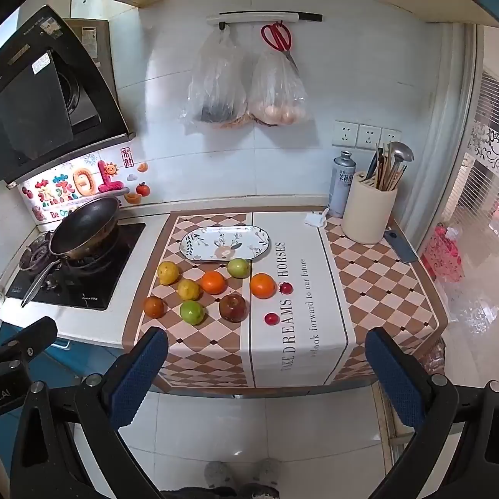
- To put the brownish orange fruit at pixel column 154, row 306 at the image centre by sliding the object itself, should it move left or right? Format: JSON
- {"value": "right"}
- Measuring x from the photo's centre, increasing to the left, is the brownish orange fruit at pixel column 154, row 306's horizontal error positive or negative? Format: JSON
- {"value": "positive"}
